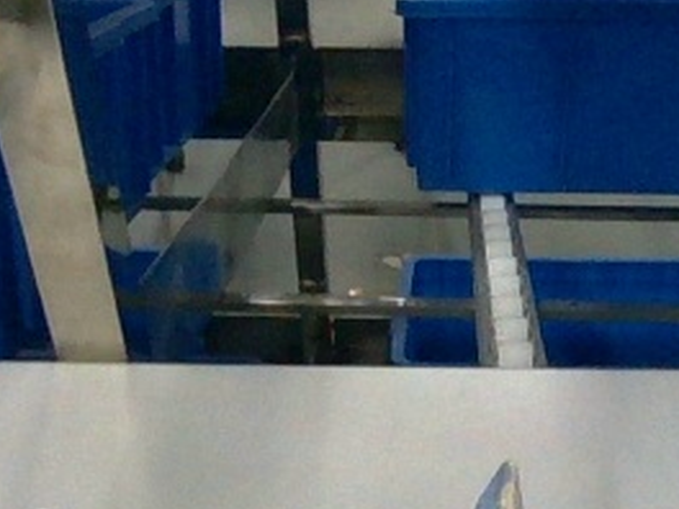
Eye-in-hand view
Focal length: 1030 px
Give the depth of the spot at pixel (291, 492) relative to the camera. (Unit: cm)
45.6 cm
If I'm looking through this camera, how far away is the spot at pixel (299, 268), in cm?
134.0 cm
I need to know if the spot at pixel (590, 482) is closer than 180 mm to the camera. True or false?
false
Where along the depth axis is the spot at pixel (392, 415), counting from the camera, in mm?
494 mm
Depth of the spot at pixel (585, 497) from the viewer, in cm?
44.4 cm
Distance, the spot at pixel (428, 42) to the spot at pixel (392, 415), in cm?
46.1 cm
